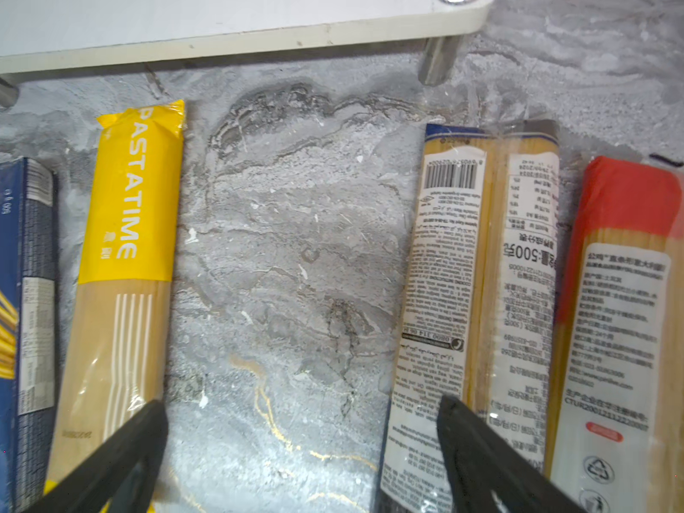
**Question:** Is point (98, 387) further back in the scene than point (271, 118)? Reply YES or NO.
**Answer:** NO

**Question:** Less than 10 centimeters from the camera: is that where point (272, 199) is? Reply YES or NO.
**Answer:** NO

**Question:** Report the point-to-point distance between point (108, 22) and point (98, 387). Use cm.
**Answer:** 26.8

**Question:** Depth estimate for point (108, 22), please. Use cm.
**Answer:** 20.2

